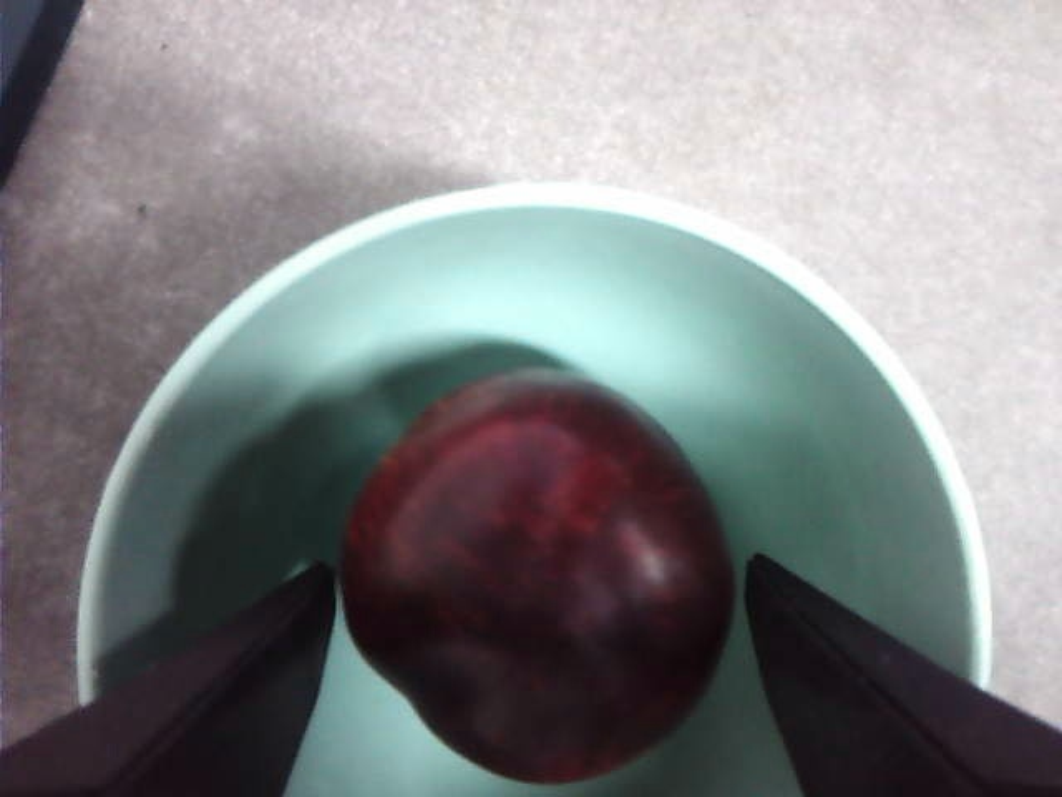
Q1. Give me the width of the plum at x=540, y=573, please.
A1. Around 57 millimeters across.

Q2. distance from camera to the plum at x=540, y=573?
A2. That's 97 millimeters.

